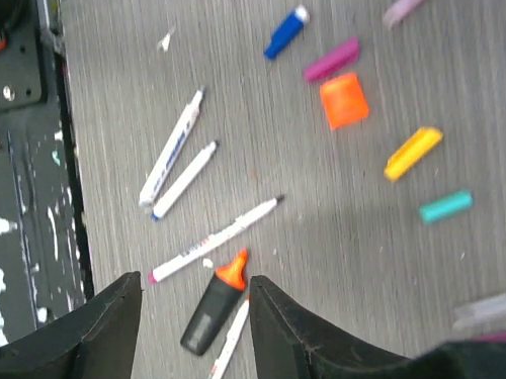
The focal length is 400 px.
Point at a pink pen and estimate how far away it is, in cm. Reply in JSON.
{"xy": [345, 54], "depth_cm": 28.0}
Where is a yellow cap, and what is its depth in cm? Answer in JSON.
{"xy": [422, 141], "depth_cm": 26.9}
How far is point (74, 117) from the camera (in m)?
0.368
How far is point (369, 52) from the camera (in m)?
0.284
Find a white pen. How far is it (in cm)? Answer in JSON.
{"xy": [168, 157], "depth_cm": 33.2}
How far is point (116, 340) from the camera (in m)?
0.106
